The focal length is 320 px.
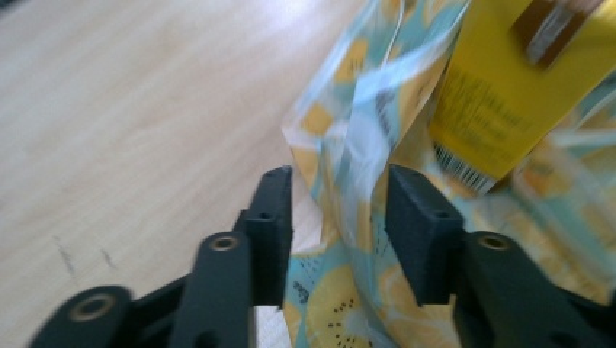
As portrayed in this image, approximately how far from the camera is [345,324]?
5.68 inches

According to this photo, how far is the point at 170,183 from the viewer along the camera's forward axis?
198mm

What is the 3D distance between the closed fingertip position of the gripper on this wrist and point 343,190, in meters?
0.02

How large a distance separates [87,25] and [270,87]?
0.646 ft

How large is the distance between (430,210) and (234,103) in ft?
0.56

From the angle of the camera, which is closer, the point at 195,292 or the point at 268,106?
the point at 195,292

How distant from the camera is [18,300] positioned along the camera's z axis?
183mm

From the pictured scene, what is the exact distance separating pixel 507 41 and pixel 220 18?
0.740 ft

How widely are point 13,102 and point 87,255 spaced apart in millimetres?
165

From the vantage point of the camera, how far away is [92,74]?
0.825 ft

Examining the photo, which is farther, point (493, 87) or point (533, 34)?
point (493, 87)

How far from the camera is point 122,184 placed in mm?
203

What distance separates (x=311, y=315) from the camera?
0.479ft

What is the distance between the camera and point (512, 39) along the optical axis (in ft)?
0.29

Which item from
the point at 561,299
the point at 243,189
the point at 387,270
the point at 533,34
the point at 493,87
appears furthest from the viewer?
the point at 243,189

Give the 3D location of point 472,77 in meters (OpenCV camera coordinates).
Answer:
(0.057, -0.034, 0.109)

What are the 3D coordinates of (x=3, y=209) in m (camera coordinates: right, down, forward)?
(-0.205, 0.024, 0.211)

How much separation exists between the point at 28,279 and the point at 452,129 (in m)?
0.25

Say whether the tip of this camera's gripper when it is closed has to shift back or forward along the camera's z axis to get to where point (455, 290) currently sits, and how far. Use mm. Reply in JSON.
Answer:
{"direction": "back", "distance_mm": 41}

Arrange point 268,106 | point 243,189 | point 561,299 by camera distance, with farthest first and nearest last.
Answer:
point 268,106 → point 243,189 → point 561,299

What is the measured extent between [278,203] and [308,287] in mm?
86

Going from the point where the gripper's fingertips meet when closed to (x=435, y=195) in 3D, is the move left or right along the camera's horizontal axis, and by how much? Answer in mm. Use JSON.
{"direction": "right", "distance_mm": 24}

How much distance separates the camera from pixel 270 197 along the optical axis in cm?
8.6

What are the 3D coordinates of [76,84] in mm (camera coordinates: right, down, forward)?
(-185, -72, 249)

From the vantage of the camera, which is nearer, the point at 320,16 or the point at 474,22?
the point at 474,22

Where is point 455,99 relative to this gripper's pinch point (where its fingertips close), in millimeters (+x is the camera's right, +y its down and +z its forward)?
(48, -37, 10)

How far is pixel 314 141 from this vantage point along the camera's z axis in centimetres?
18.7
